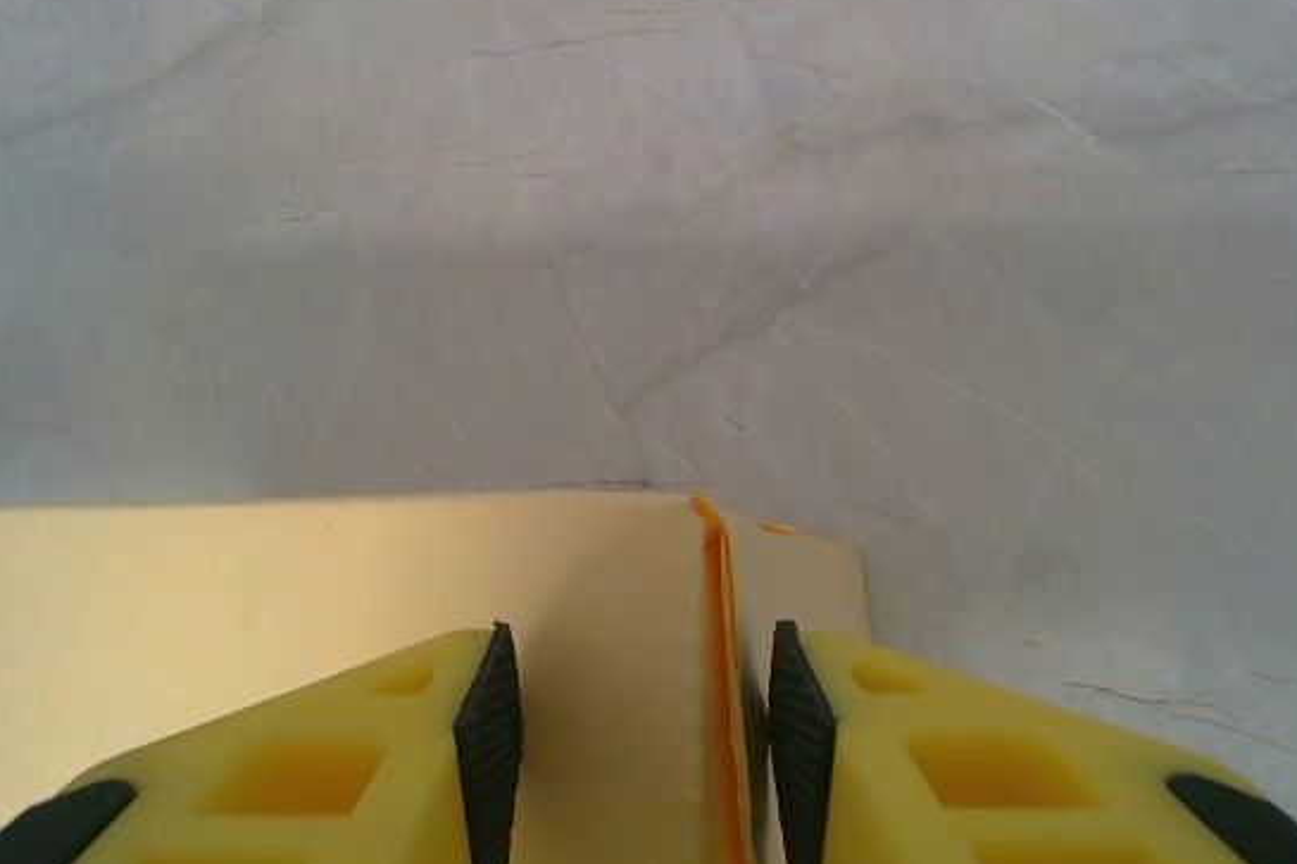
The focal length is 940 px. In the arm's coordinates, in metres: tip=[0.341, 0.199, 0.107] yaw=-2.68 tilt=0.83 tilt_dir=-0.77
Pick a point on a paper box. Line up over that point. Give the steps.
Paper box: pixel (310, 624)
Where the gripper would land: (646, 681)
Error right in the image ≈ -0.038 m
Error up in the image ≈ 0.006 m
Image right, in the arm's axes = (cos(yaw), sin(yaw)) = (cos(-2.68), sin(-2.68)) = (-0.895, -0.445)
Image up, in the arm's axes = (-sin(yaw), cos(yaw)) = (0.445, -0.895)
Move = error right * image right + error up * image up = -0.038 * (-0.895, -0.445) + 0.006 * (0.445, -0.895) = (0.037, 0.012) m
Target = tip + move = (0.341, 0.199) + (0.037, 0.012) = (0.378, 0.211) m
Length of the move = sqrt(0.037^2 + 0.012^2) = 0.039 m
Lined up to begin with (within 0.02 m)? 0.039 >= 0.02, so no
